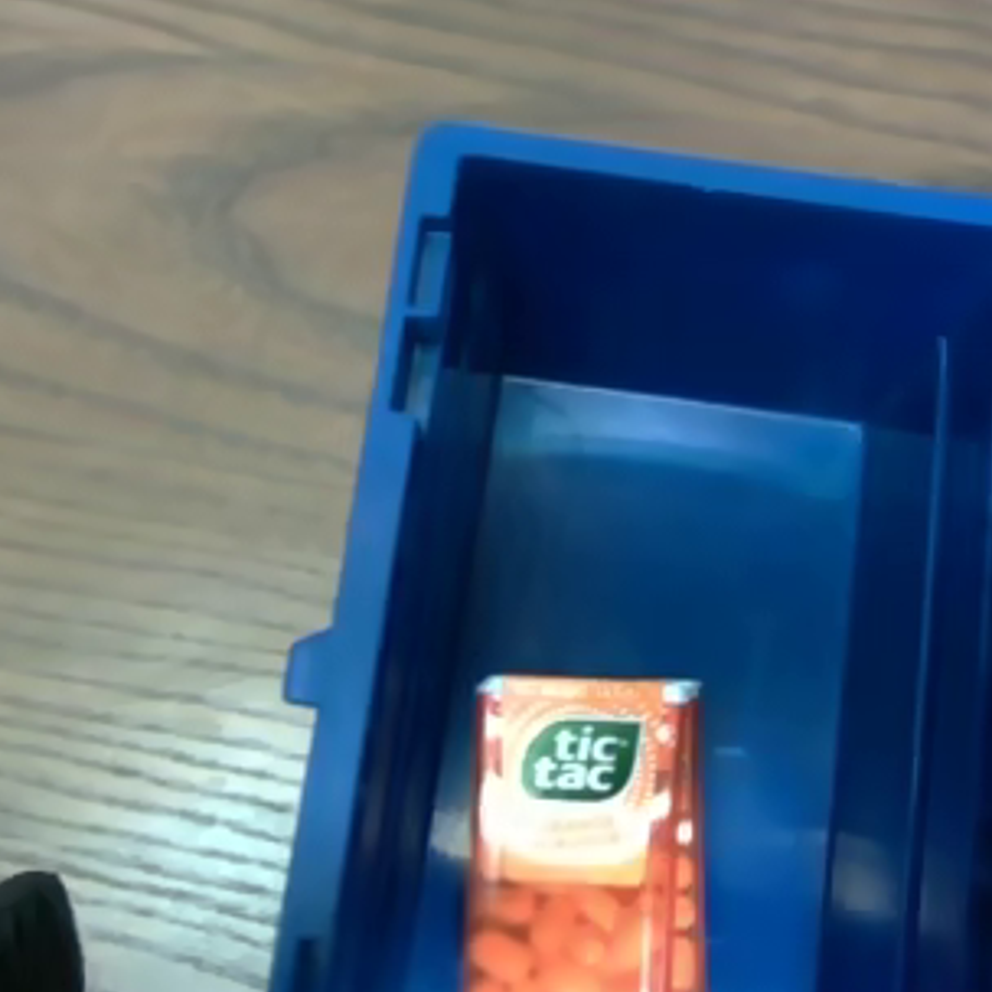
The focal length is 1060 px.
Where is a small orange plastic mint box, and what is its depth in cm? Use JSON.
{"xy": [582, 739], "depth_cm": 17.8}
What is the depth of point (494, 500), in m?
0.225
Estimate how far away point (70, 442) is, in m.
0.233
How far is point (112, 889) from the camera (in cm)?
21.4
